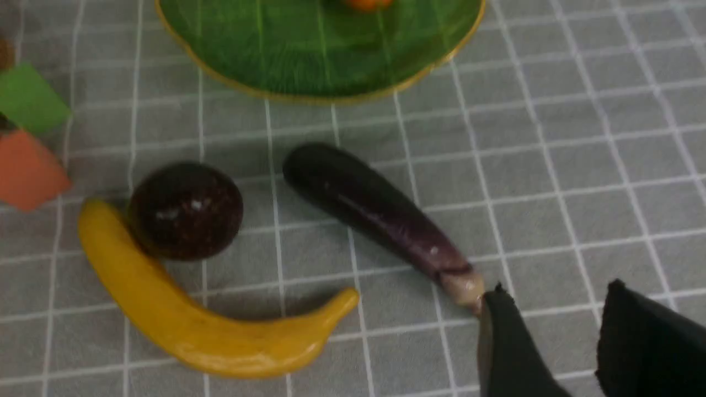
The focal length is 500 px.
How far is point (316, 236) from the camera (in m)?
0.330
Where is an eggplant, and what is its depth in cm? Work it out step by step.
Location: (329, 177)
Edges: (291, 151), (483, 283)
Size in pixels = √((483 - 291)² + (283 - 151)²) = 233 px
Actual size ≈ 14.3 cm
Depth = focal length × actual size / size in pixels = 500 × 14.3 / 233 = 30.7 cm
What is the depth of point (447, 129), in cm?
35.9
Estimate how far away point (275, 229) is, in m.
0.332
